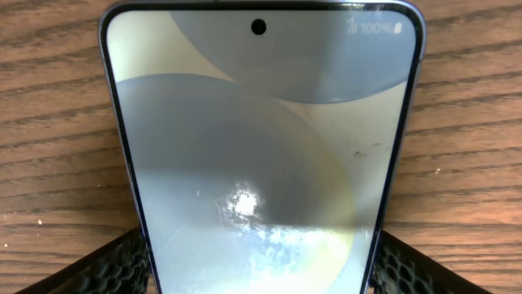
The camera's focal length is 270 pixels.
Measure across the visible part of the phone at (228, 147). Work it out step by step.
Real size ≈ 8.2 cm
Endpoints: (122, 147), (400, 147)
Size in pixels = 400 - 122 = 278 px
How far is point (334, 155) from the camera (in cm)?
7.8
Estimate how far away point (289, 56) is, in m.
0.068
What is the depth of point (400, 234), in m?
0.094
